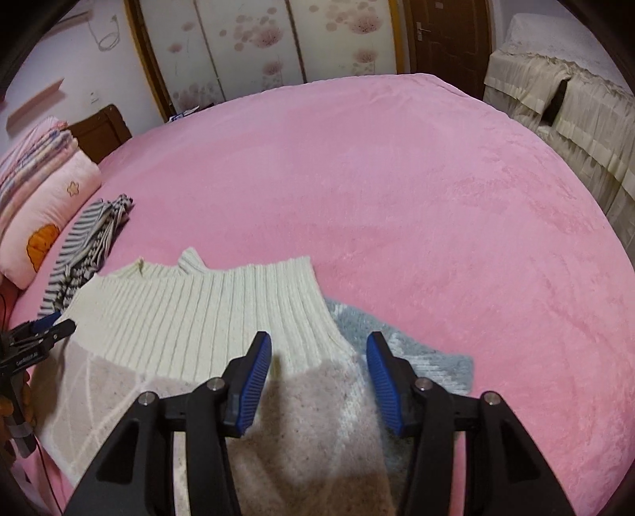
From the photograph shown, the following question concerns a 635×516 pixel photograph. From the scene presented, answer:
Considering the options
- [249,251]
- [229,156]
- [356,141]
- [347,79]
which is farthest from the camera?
[347,79]

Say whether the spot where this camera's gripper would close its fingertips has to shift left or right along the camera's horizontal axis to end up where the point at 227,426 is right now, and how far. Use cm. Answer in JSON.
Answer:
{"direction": "left", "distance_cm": 2.9}

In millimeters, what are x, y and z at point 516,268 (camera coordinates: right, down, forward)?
(165, -4, 154)

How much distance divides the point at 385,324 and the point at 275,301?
0.253 ft

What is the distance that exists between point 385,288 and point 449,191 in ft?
0.474

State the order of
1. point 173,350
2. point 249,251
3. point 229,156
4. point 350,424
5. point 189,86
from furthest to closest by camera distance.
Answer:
point 189,86 > point 229,156 > point 249,251 > point 173,350 > point 350,424

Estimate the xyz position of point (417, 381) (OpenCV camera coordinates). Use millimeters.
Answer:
(36, 39, 76)

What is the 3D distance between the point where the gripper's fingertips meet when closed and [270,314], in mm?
49

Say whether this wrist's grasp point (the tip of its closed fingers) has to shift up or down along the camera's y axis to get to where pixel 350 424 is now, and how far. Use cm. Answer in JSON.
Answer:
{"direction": "down", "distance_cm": 3.9}

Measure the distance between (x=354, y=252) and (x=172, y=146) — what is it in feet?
2.771

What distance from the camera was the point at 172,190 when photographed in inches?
14.58

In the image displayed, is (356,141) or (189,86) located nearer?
(356,141)

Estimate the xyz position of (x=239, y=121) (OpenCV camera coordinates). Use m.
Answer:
(-0.242, -0.464, 0.608)

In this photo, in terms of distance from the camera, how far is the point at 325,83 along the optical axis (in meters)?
0.842

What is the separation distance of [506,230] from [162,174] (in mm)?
655

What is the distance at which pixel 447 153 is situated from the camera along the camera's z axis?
27.5 centimetres

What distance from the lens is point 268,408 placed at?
11.5 cm

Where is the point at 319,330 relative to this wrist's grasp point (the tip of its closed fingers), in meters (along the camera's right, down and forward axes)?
(-0.001, -0.002, 0.015)

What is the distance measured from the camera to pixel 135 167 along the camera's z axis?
659 millimetres

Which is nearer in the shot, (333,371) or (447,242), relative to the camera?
(333,371)

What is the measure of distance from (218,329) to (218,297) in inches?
1.23

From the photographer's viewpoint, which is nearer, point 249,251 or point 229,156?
point 249,251

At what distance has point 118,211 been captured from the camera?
32.9cm

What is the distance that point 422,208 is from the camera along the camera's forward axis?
0.215 metres

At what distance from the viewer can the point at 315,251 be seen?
205 millimetres

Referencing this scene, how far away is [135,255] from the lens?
0.271 meters

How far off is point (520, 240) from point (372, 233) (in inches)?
5.80
